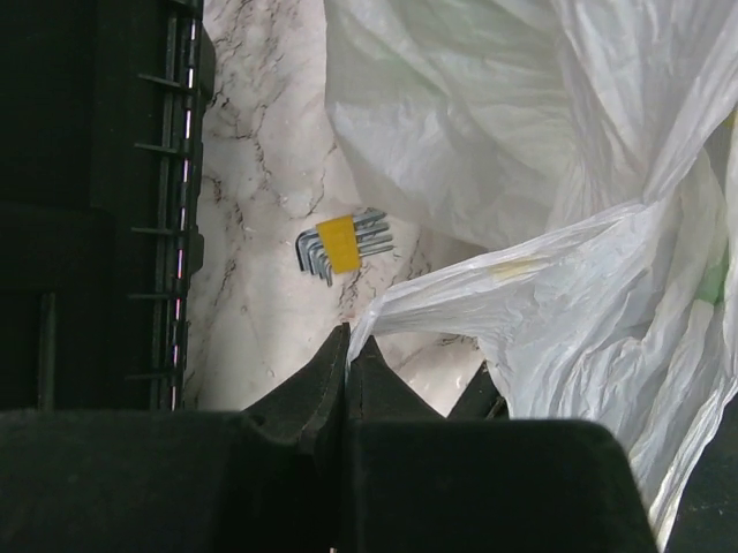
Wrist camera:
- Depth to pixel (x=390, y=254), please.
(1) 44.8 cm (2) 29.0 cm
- 2
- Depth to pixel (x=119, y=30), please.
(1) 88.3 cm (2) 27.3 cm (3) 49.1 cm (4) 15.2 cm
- 4
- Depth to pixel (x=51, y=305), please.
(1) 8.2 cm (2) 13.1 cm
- 2
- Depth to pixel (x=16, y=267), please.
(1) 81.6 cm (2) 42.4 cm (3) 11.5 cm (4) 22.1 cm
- 3
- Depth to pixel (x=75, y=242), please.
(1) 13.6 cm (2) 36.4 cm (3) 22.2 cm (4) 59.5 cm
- 1
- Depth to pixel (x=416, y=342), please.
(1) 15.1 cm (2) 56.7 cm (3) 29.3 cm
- 3
